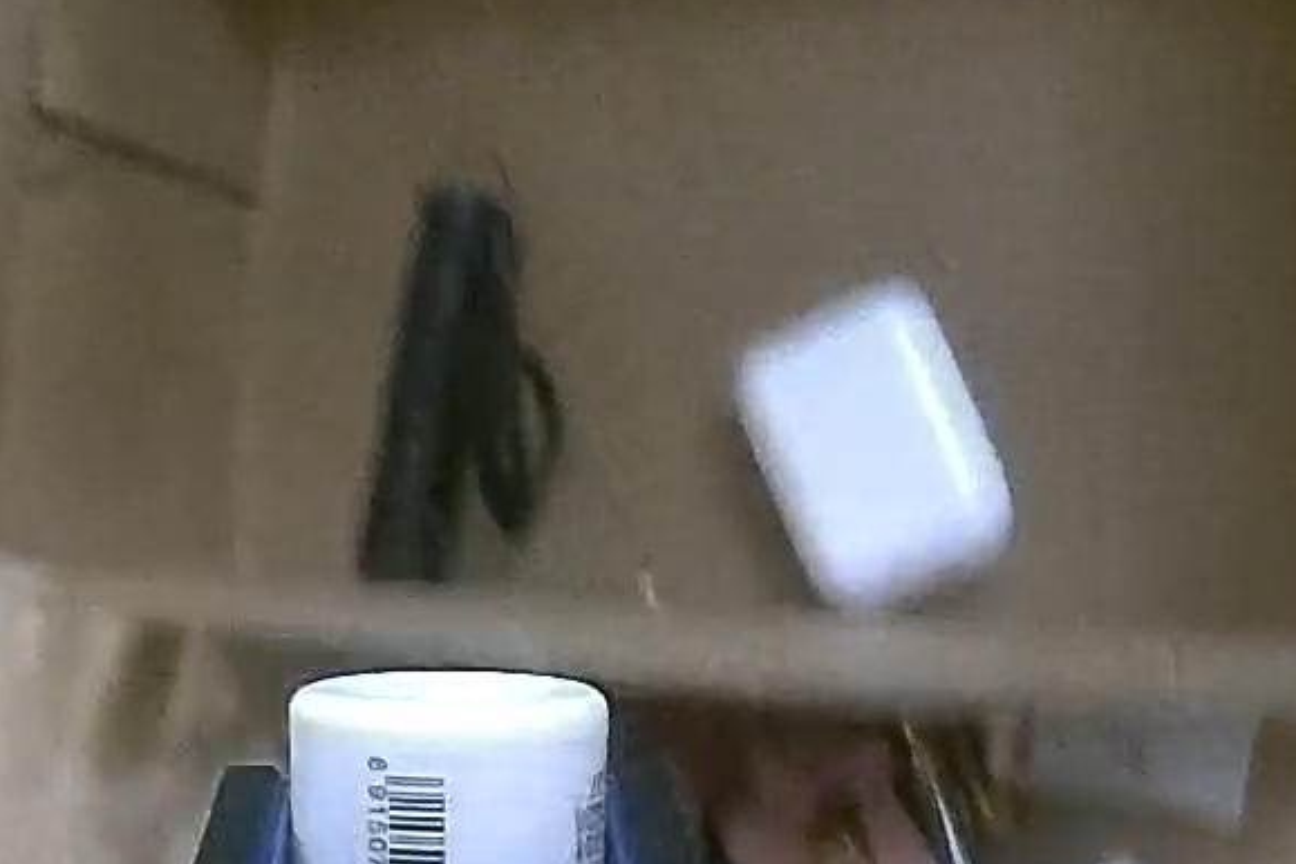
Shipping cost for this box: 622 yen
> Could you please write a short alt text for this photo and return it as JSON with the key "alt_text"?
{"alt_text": "Blurry view into a cardboard box holding a dark elongated item and a white rounded block, with a white barcoded container in the foreground"}
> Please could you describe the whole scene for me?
The photo looks down into a brown cardboard box containing a long dark object with a loop on its side and a white block with rounded corners. In the foreground, a white cylindrical container with a barcode sits between dark gripper fingers. The picture is rather blurry, and the area beyond the near edge of the box is cluttered and hard to make out.
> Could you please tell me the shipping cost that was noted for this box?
The shipping cost noted is 622 yen.
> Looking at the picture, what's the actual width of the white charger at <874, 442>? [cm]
About 4.2 centimeters.
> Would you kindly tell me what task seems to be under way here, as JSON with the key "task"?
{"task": "A gripper appears to be holding a white container near a cardboard box, perhaps to place it inside or after taking it out"}
